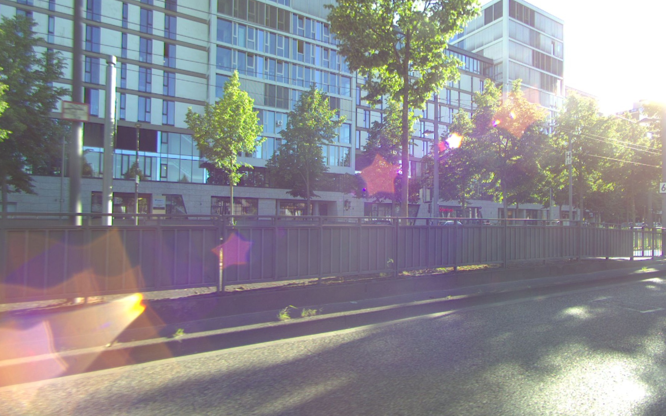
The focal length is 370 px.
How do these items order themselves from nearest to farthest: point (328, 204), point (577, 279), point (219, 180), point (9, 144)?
point (577, 279) < point (9, 144) < point (219, 180) < point (328, 204)

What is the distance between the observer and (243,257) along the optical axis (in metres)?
4.85

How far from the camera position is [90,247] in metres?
3.92

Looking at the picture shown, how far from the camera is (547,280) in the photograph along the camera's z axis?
7481 mm

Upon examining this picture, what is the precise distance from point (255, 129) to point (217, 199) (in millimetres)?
33812

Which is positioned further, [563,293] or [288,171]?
[288,171]

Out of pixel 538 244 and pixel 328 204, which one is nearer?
pixel 538 244

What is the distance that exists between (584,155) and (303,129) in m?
22.4

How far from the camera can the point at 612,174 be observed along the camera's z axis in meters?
37.2

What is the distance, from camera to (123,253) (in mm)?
4117

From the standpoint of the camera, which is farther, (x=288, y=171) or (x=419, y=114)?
(x=288, y=171)

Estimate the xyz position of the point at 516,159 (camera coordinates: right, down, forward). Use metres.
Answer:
(12.81, -3.29, 26.19)

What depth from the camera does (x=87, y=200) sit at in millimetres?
34402

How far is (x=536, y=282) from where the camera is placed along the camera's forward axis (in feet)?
24.1

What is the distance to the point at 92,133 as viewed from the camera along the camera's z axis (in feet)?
114

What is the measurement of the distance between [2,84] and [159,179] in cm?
2544

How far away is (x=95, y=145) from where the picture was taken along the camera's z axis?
115 feet

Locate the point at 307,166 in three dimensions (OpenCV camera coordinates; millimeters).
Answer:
(-2237, -3473, 32034)

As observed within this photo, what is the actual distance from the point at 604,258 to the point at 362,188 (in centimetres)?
2772

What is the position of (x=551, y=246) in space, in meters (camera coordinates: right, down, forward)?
(4.98, 0.84, 8.56)

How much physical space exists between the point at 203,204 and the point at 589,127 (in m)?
36.4

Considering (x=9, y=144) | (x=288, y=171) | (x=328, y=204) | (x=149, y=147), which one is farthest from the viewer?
(x=328, y=204)

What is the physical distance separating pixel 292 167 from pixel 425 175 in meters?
18.4
